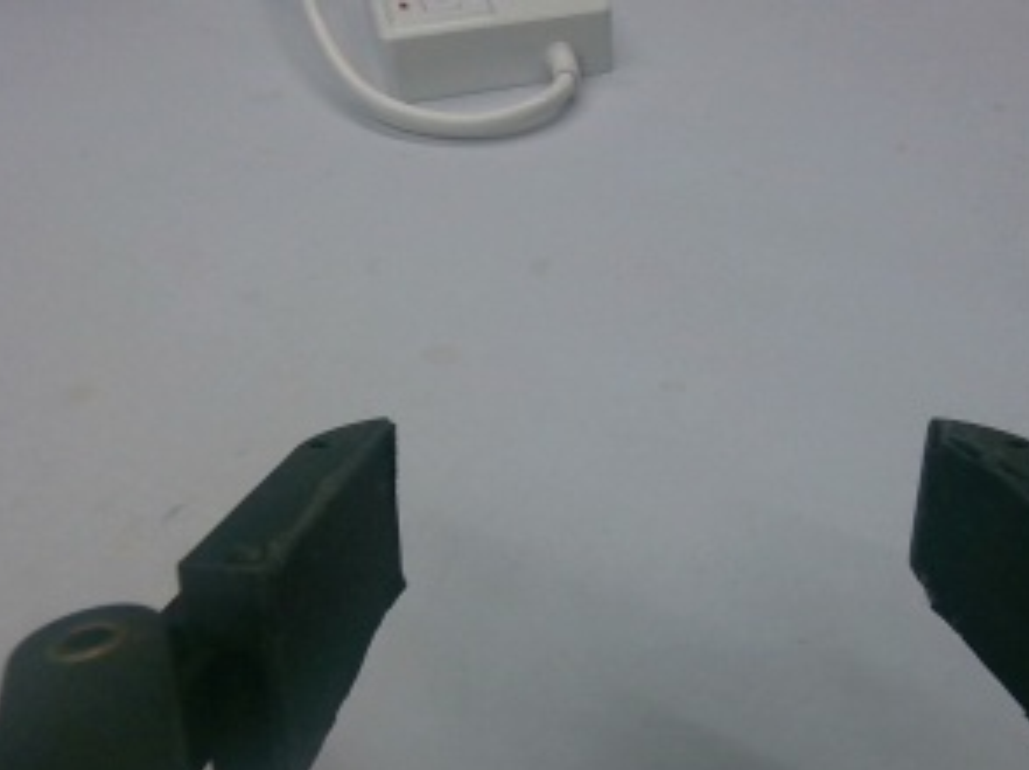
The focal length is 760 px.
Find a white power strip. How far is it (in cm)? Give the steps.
Pixel: (460, 43)
Edge pixels: (383, 50), (610, 50)
Span in pixels = 610 − 383 = 227 px
Actual span ≈ 8.5 cm
Distance from the camera = focal length × actual span / span in pixels = 760 × 8.5 / 227 = 28.5 cm
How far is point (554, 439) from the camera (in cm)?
17.4
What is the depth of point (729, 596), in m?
0.147
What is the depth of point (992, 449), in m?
0.085
